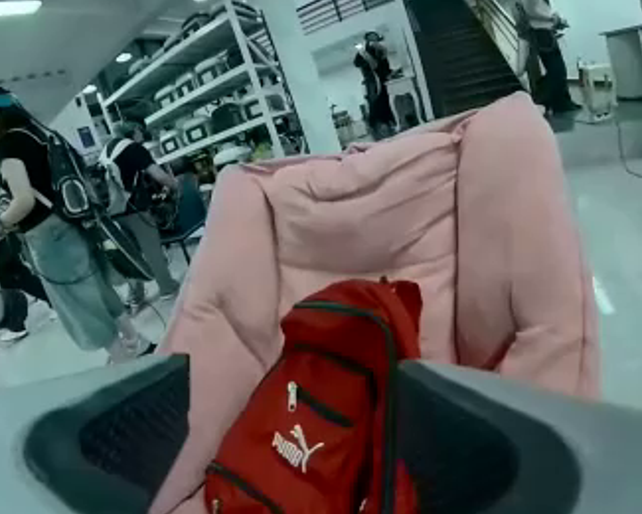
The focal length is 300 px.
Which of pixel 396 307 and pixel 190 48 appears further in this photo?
pixel 190 48

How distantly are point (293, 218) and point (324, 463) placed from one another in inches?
16.09

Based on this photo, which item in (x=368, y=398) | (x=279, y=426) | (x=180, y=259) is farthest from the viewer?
(x=180, y=259)

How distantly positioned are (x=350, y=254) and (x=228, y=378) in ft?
1.05

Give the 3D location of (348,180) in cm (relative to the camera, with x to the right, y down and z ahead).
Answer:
(5.0, -13.2, 51.2)

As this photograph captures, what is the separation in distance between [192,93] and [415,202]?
2461 mm

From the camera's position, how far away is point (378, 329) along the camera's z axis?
12.86 inches

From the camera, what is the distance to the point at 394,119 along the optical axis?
419.5 cm

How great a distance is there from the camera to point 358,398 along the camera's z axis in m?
0.38

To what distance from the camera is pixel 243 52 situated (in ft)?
6.07

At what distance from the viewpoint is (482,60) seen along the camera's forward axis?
3493 millimetres

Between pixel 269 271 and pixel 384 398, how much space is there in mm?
371

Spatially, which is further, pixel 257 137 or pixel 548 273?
pixel 257 137

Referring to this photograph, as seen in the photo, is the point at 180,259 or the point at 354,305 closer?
the point at 354,305

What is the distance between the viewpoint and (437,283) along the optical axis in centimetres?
47.0

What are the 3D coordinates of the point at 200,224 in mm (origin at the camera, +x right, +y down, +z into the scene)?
(-984, -255, 2311)

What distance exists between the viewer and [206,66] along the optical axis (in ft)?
6.99

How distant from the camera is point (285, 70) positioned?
7.497ft

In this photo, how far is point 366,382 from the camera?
37.6cm

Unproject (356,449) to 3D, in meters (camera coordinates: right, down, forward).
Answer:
(0.047, 0.233, 0.340)

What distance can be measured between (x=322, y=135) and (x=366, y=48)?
253.8cm

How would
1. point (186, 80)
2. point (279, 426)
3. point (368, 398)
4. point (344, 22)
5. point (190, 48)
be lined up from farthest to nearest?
1. point (344, 22)
2. point (186, 80)
3. point (190, 48)
4. point (279, 426)
5. point (368, 398)

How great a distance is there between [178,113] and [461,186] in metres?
2.93
